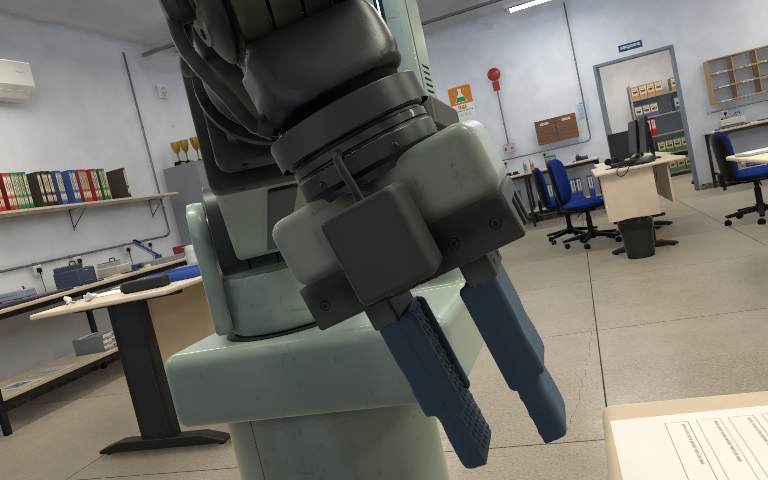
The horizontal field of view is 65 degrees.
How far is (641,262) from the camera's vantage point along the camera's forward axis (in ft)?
15.720

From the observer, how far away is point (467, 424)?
0.262 metres

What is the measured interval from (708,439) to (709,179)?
9.353 meters

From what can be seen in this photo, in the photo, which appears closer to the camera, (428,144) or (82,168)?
(428,144)

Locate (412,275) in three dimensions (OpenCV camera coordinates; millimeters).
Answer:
(10, 13, 217)

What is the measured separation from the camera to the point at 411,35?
29.17 inches

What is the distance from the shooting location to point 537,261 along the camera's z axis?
5.915 meters

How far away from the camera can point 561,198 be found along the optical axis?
6078 millimetres

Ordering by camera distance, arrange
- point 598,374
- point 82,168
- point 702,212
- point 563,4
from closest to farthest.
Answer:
1. point 598,374
2. point 82,168
3. point 702,212
4. point 563,4

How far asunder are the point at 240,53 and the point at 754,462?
46.8 centimetres

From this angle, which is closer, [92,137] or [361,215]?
[361,215]

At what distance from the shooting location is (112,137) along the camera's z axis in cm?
625.9

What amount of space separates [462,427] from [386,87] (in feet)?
0.478

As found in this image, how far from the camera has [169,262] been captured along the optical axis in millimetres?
5664

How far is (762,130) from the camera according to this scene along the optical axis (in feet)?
27.578

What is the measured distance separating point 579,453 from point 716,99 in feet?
26.572

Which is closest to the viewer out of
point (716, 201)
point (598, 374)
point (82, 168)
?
point (598, 374)

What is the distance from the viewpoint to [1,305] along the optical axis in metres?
4.182

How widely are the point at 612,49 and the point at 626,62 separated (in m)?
3.638

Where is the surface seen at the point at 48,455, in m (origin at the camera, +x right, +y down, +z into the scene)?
(-1.842, 1.183, 3.318)

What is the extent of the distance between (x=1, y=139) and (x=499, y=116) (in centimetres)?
673.9

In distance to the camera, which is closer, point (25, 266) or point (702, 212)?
point (25, 266)

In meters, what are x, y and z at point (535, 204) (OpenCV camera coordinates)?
(2.372, -0.556, 9.463)
